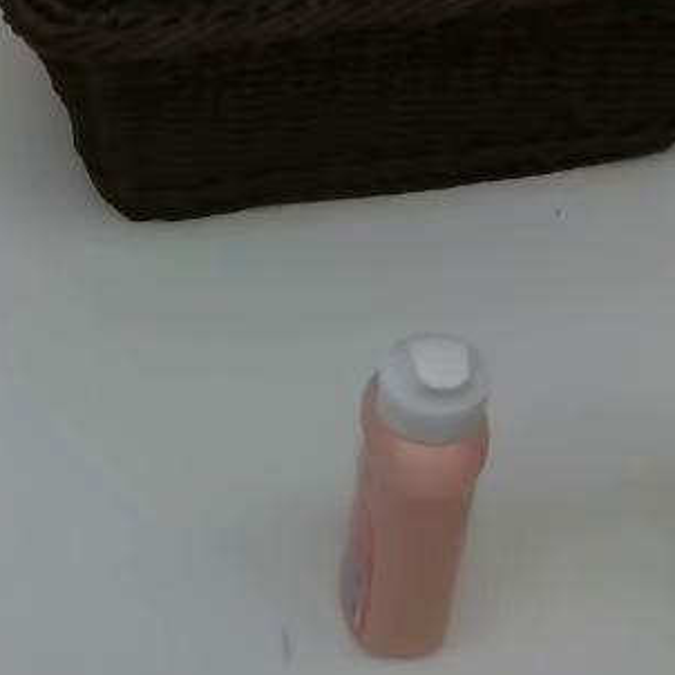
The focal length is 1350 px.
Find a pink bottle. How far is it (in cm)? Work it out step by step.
Pixel: (419, 504)
Endpoints: (354, 488), (470, 503)
Span in pixels = √((470 − 354)² + (503 − 488)²) = 117 px
Actual span ≈ 3.2 cm
Depth = focal length × actual span ÷ span in pixels = 1350 × 3.2 ÷ 117 = 36.9 cm
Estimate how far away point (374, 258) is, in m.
0.546
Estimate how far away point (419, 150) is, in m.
0.550
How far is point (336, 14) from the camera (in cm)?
47.5
